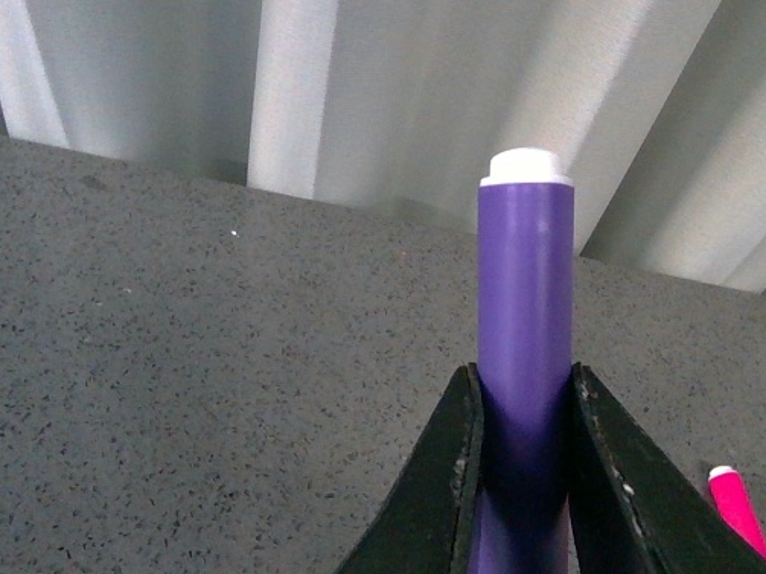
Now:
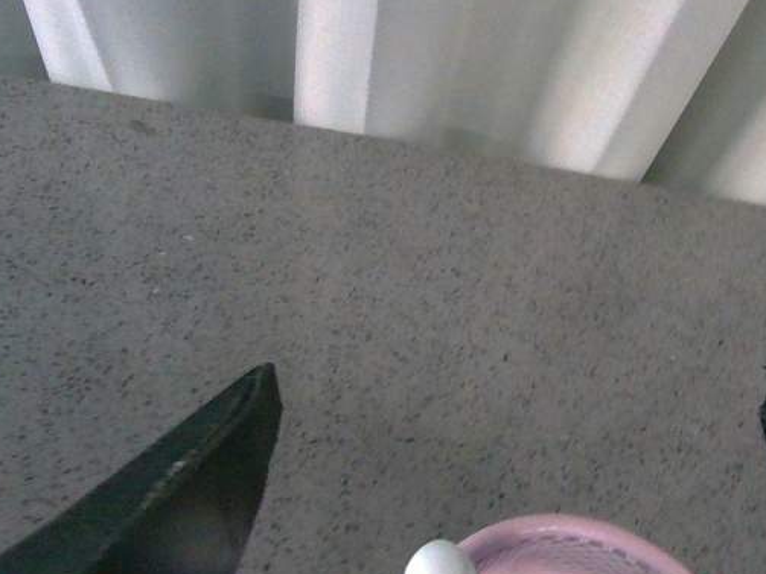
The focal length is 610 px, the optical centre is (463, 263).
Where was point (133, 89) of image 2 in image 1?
[89, 146]
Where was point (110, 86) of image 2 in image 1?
[67, 142]
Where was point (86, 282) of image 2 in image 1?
[16, 329]
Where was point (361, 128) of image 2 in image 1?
[311, 194]
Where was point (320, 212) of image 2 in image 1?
[262, 270]
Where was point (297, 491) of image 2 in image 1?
[208, 544]
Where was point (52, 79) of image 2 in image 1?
[10, 134]
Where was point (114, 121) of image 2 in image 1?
[67, 175]
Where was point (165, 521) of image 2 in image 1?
on the gripper
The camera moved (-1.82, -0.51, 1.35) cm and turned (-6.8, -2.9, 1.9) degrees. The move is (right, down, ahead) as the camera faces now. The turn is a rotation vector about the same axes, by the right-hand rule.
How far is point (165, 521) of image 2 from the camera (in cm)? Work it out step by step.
Same point in image 1: it moves with the camera, so can't triangulate
Depth by eye ~ 6.7 cm
